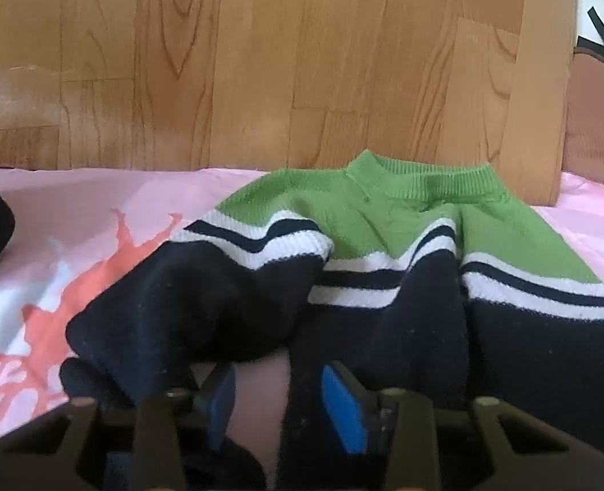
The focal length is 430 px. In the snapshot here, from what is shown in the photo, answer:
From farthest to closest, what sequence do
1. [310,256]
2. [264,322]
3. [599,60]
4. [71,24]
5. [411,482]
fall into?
1. [599,60]
2. [71,24]
3. [310,256]
4. [264,322]
5. [411,482]

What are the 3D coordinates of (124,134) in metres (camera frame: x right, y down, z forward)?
(-0.202, -0.132, 0.453)

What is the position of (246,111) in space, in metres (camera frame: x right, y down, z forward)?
(-0.062, -0.152, 0.463)

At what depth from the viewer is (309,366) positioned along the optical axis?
0.19 meters

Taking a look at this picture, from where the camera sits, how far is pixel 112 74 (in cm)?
42.0

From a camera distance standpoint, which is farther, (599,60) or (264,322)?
(599,60)

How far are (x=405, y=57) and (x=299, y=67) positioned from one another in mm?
123

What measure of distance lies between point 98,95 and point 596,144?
0.67 meters

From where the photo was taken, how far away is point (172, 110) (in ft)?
1.48

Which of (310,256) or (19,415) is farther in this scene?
(310,256)

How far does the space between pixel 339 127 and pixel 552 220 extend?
29.4cm

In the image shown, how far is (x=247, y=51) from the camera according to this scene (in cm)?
43.2

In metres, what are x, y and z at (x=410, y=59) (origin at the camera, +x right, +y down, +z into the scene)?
(0.126, -0.217, 0.452)

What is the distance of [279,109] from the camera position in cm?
46.7

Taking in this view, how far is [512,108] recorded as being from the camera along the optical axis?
1.587 ft

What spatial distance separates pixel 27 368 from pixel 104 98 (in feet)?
1.19

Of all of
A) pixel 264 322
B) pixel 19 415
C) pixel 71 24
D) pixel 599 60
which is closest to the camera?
pixel 19 415

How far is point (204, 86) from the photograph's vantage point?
0.44 metres

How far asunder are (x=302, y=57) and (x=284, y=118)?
73mm

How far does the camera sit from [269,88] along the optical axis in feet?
1.49

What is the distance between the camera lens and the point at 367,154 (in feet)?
1.53

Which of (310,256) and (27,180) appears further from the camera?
(27,180)

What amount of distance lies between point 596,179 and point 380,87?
1.235 ft
